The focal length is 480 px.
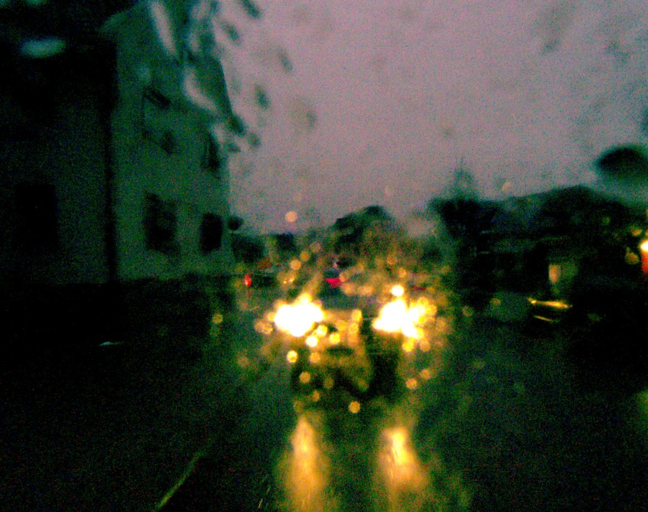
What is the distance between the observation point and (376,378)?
7.51m

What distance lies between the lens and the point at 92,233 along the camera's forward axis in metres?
11.0

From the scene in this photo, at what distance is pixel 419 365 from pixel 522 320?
859 centimetres

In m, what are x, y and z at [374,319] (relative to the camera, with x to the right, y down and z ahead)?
(0.74, 0.95, 7.04)

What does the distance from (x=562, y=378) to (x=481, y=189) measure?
53.6 ft

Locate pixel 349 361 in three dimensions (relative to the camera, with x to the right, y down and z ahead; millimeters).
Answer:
(377, 1572, 7029)

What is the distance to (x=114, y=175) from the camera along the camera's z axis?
36.1 feet

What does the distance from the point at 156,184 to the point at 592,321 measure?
11.2m

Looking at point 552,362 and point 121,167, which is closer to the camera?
point 552,362

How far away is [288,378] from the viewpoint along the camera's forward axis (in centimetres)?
775

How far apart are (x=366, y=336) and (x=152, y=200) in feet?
26.5

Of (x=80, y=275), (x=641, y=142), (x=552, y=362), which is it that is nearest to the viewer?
(x=552, y=362)

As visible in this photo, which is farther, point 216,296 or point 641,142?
point 216,296

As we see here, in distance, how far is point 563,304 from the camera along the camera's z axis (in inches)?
470

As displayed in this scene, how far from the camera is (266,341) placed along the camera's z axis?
12162 millimetres

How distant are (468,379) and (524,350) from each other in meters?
3.50

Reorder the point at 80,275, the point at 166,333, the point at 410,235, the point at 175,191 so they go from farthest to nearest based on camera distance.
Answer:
the point at 410,235
the point at 175,191
the point at 166,333
the point at 80,275

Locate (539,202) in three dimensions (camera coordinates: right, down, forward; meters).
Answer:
(24.90, -6.14, 54.90)

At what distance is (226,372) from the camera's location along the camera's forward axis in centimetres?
816

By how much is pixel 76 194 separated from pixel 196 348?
4.36 meters

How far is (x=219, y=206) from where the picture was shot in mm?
17819

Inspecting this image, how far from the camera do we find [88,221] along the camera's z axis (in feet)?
36.3

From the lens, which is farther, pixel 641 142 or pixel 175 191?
pixel 175 191
